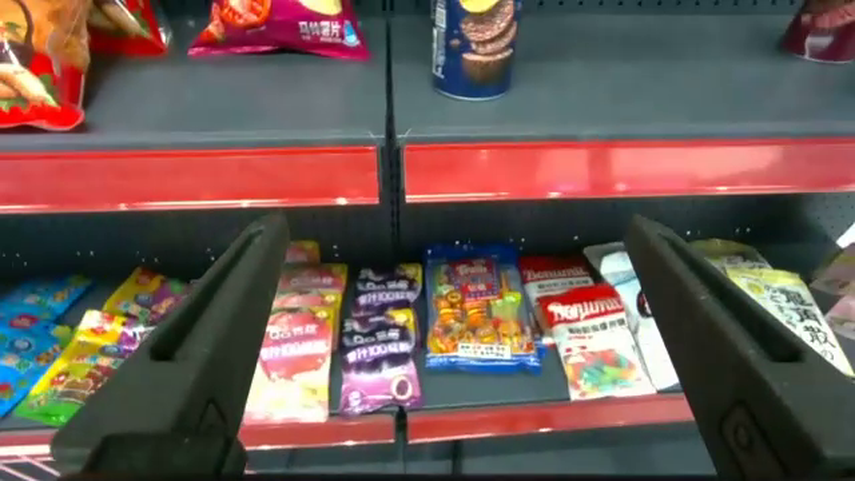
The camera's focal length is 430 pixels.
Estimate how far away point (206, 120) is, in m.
0.32
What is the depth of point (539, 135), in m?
0.30
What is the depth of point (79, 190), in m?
0.30
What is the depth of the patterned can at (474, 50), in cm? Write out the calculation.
Physical size ≈ 6.3 cm
Endpoints: (433, 50), (513, 50)
Size in the image = 513 - 433 = 80 px
Distance from the camera = focal length * physical size / size in the image = 430 * 6.3 / 80 = 33.9 cm
